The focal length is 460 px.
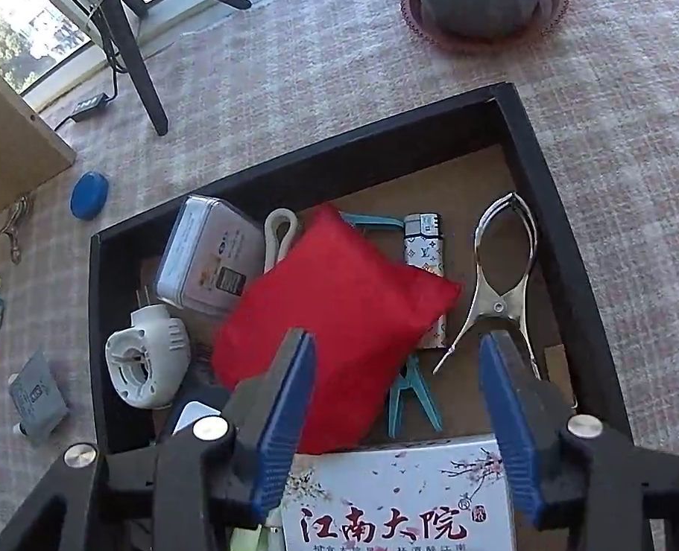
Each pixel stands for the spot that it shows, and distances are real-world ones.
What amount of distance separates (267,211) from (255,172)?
37 mm

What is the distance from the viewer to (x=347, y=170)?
28.1 centimetres

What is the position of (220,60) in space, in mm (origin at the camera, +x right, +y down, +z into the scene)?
(-118, -199, 392)

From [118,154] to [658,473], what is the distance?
476 mm

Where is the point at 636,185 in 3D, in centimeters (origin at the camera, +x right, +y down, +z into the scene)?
(18.0, -5.2, 23.4)

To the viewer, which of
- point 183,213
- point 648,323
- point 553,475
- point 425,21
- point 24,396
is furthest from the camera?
point 24,396

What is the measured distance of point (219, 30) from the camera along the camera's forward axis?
0.409 meters

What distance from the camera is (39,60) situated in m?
0.483

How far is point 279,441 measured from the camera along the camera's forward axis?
0.286ft

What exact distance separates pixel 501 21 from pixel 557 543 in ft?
1.085

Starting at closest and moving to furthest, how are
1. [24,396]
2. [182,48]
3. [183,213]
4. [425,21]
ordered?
1. [183,213]
2. [425,21]
3. [24,396]
4. [182,48]

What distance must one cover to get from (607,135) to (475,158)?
0.091 meters

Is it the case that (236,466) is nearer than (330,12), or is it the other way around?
(236,466)

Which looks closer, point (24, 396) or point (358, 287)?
point (358, 287)

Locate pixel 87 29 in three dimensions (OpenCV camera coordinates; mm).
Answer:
(-283, -251, 390)

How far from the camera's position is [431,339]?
25.0 cm

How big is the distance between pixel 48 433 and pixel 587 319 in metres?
0.436

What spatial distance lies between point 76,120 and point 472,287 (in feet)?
1.593

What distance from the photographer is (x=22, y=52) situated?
1.516 feet

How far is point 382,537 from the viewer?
207mm

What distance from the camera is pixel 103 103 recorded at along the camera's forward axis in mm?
435

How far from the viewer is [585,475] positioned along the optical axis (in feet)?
0.217

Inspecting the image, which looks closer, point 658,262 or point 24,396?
point 658,262
